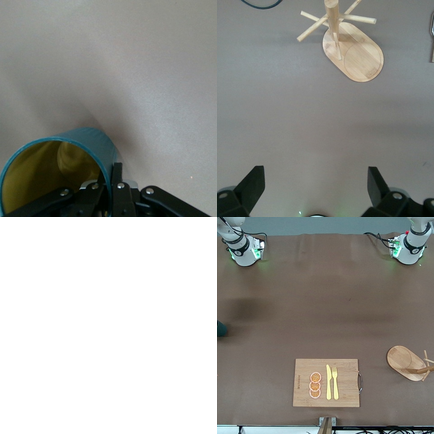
Seen from the camera, point column 202, row 134 lies at a depth of 0.21 m.
The actual distance between point column 179, row 63 and point column 150, row 161 is close to 0.13 m.
The distance from the camera to point column 150, row 161 is 0.22 m.
Point column 179, row 63 lies at roughly 0.22 m from the camera.
Point column 109, row 115 sits 0.23 m from the camera.
The distance between the lens and point column 158, row 27 is 0.22 m.
Measured point to point, point column 87, row 113 and point column 109, row 115 are 0.03 m apart.
The z-distance from the camera to point column 87, row 113 is 0.23 m.
